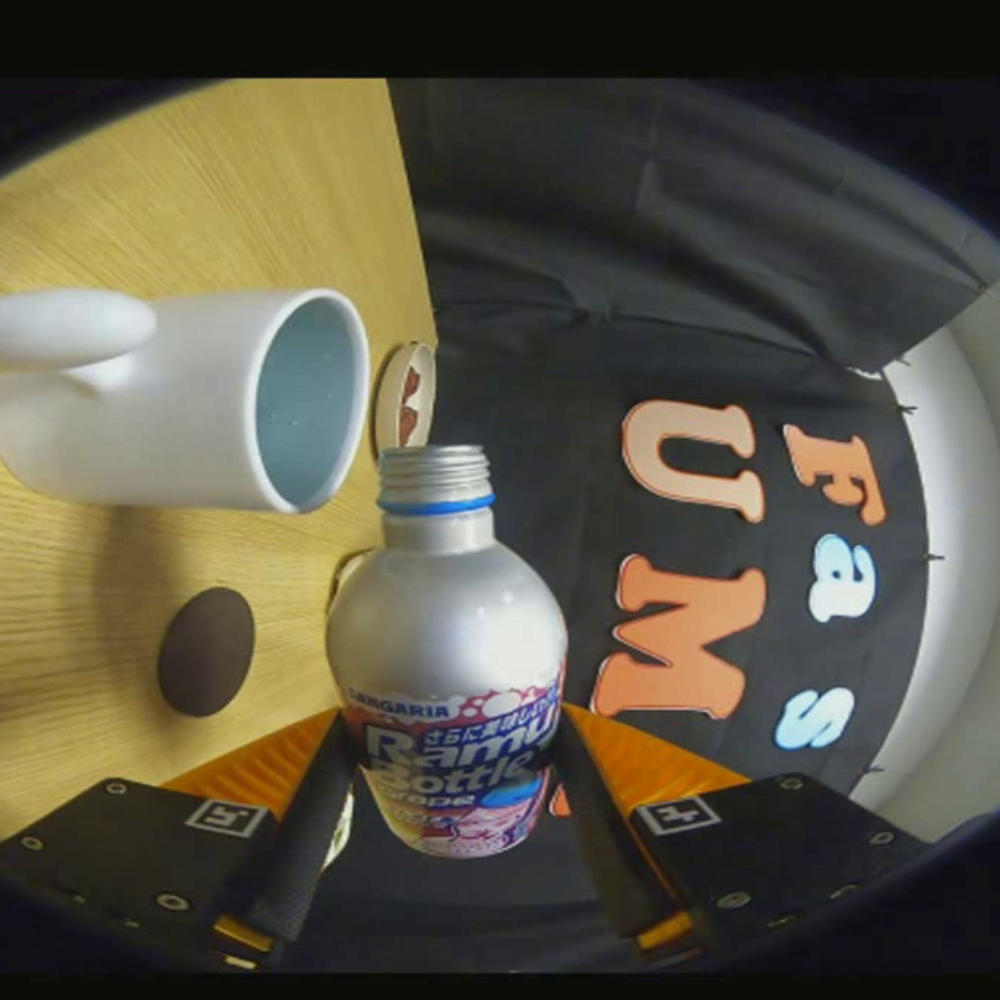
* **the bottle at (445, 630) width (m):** 0.058
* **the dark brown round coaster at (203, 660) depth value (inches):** 9.5
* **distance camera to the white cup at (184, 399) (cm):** 8.6
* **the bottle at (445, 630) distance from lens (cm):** 10.2
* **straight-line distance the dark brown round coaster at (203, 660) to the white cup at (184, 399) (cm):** 20.6
